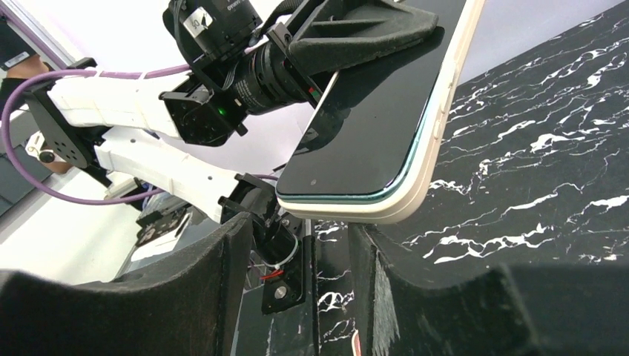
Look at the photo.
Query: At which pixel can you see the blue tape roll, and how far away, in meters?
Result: I can't find the blue tape roll in this picture.
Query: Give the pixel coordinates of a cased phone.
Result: (x=378, y=126)
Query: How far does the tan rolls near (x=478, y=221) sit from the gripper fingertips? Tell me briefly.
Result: This photo doesn't show any tan rolls.
